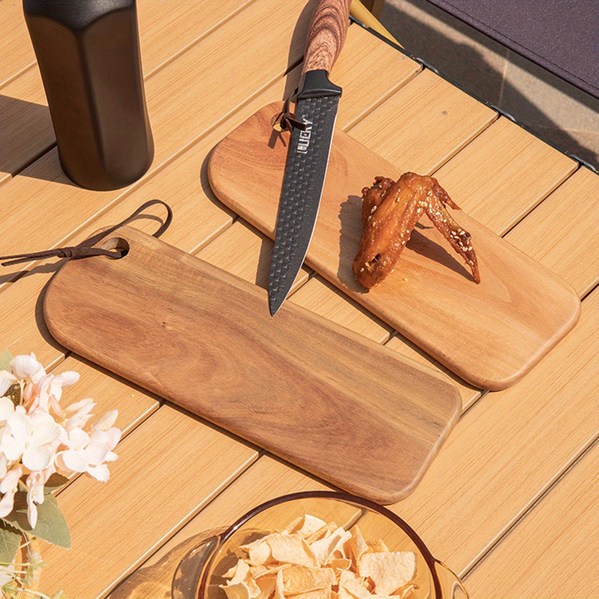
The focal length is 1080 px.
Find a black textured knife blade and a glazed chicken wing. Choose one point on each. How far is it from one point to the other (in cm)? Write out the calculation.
Black textured knife blade: at (302, 182), depth ≈ 89.7 cm
Glazed chicken wing: at (401, 221), depth ≈ 84.0 cm
Gap in the image plane ≈ 8.5 cm
Depth gap = 89.7 - 84.0 = 5.7 cm
Distance = √(gap in the image plane² + depth gap²) = √(8.5² + 5.7²) = 10.2 cm
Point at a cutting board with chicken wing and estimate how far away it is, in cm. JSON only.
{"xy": [421, 270], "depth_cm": 86.7}
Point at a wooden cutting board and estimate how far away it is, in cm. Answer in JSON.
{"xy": [253, 364], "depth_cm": 82.3}
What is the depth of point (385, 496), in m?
0.781
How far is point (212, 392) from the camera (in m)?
0.811
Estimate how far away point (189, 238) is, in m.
0.892
